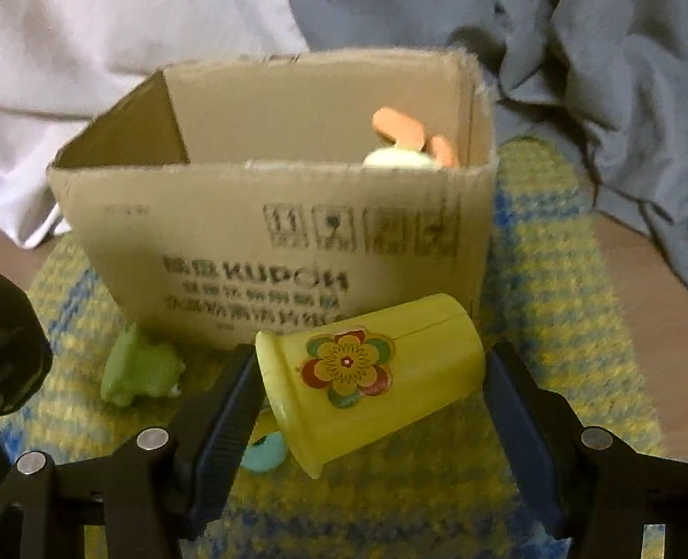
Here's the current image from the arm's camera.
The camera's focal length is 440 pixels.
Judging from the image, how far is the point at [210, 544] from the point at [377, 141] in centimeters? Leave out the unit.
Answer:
28.4
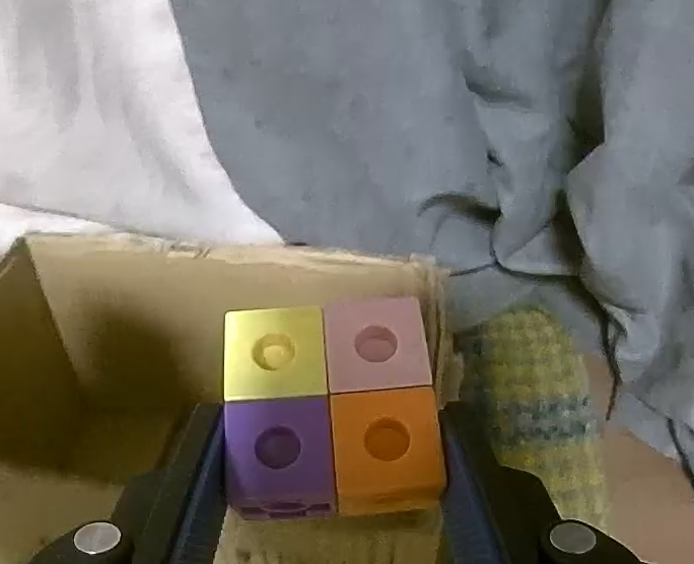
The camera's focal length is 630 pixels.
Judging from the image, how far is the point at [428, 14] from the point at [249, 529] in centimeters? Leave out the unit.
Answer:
23.5
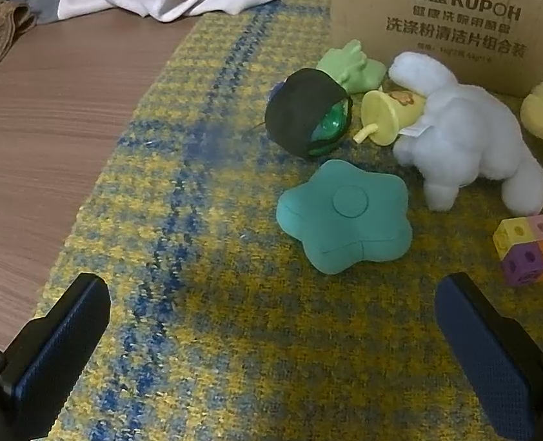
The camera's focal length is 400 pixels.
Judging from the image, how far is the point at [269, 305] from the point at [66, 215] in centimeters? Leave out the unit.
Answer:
16.6
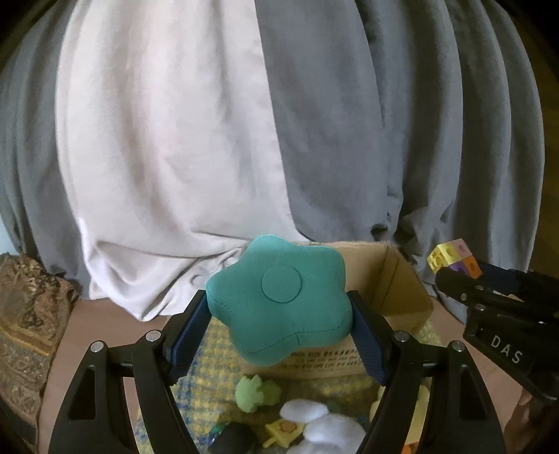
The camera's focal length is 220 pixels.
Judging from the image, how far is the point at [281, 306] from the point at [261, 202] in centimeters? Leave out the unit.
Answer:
28.8
